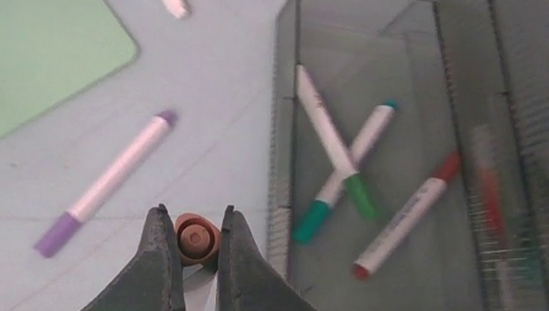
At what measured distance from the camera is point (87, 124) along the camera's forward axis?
0.34 meters

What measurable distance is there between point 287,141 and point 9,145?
17.9 centimetres

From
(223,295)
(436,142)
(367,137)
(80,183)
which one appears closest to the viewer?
(223,295)

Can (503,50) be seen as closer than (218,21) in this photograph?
Yes

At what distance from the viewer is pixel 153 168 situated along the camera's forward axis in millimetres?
349

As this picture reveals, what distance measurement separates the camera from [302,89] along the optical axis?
14.89 inches

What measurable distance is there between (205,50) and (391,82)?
14.4 cm

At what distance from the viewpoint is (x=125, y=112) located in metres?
0.35

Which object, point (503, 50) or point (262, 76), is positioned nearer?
point (503, 50)

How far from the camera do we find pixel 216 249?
0.11m

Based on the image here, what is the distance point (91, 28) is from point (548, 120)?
0.929 ft

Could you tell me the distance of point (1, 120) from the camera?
32.4 centimetres

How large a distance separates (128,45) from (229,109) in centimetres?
8.4

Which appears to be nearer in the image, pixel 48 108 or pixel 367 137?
pixel 48 108

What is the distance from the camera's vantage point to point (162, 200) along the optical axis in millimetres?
345

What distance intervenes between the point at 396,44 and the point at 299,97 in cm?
9.9

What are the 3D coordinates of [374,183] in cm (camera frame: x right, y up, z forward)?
(7.0, -2.0, 39.0)

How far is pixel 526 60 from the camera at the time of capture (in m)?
0.30

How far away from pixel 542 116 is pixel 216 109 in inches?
7.73

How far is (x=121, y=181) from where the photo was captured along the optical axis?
33.9 centimetres

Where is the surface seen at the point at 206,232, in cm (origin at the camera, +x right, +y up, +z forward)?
(-1.6, -1.7, 12.0)

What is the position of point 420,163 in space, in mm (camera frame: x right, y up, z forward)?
(106, -6, 404)

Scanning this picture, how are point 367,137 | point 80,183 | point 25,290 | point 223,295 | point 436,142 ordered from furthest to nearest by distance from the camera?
point 436,142 > point 367,137 > point 80,183 > point 25,290 > point 223,295
